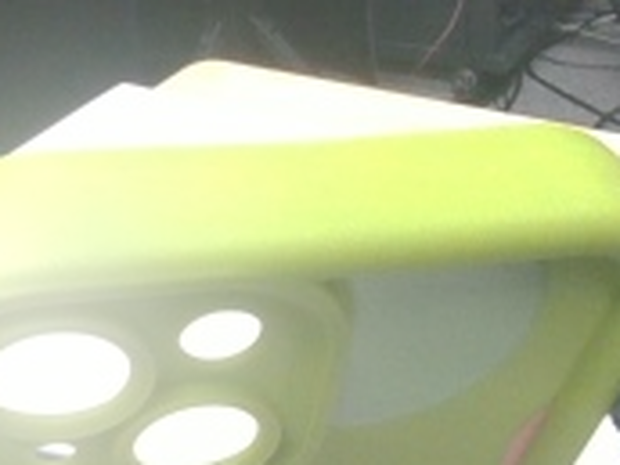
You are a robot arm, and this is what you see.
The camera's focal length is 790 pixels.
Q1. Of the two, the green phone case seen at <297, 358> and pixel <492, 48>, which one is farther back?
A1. pixel <492, 48>

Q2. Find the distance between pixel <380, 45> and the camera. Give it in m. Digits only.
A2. 1.80

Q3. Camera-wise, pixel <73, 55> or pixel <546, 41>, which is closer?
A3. pixel <73, 55>

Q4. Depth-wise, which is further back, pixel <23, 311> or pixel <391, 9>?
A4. pixel <391, 9>

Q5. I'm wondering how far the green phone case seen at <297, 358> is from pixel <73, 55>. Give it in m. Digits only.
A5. 1.42

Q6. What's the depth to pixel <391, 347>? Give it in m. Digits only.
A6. 0.08

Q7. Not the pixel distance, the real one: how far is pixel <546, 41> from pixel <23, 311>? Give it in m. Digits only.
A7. 2.03

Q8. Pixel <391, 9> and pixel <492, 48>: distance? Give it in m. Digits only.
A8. 0.23

